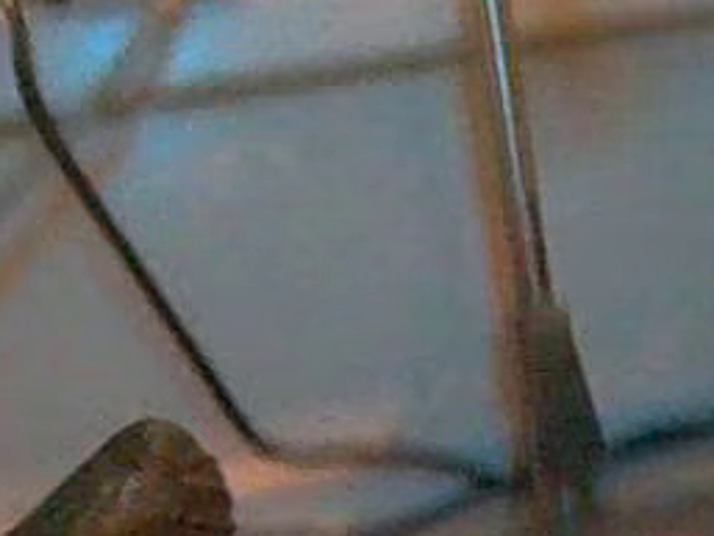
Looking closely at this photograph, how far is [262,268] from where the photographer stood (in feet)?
1.513

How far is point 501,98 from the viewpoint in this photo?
43.9cm

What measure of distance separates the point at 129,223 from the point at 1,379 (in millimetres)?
79

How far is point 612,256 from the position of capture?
1.627 feet

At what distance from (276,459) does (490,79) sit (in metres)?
0.177

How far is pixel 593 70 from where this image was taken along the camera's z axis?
0.484m

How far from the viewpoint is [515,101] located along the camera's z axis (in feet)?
1.443

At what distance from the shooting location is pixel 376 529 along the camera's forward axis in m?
0.470

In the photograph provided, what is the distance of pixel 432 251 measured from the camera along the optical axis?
47.3cm

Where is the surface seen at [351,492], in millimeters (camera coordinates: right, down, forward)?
(-3, 96, 472)

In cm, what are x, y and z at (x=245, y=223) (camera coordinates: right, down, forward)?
(-4.4, -1.7, 45.8)

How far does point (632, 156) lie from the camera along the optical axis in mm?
491

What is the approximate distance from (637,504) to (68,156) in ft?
0.846

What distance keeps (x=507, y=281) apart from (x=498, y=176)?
54 millimetres

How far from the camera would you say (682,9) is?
0.484 m

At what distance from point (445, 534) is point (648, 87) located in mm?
212

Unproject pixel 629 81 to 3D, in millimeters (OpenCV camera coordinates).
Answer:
(117, -79, 488)
